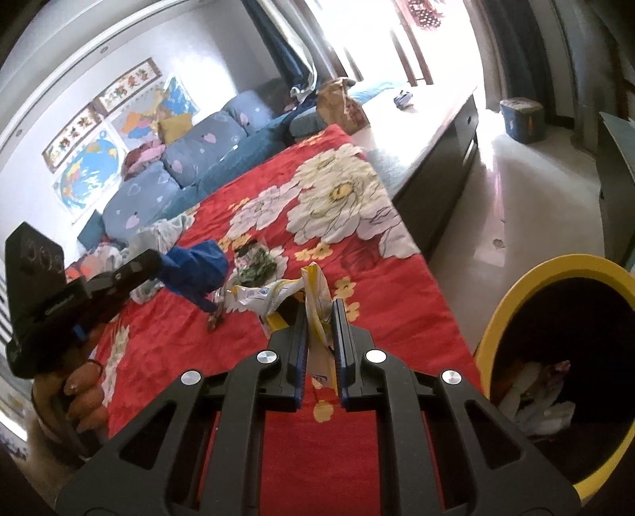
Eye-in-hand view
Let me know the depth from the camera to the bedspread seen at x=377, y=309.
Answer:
approximately 7.6 inches
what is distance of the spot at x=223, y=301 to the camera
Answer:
approximately 11.9 inches
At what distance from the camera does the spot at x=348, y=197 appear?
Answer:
approximately 12.6 inches
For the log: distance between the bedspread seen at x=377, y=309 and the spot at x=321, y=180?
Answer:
approximately 10.7 inches
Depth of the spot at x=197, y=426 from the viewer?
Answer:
approximately 1.9 inches
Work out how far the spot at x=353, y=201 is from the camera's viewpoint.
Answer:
approximately 12.3 inches
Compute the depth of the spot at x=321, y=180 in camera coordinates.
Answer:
approximately 15.9 inches
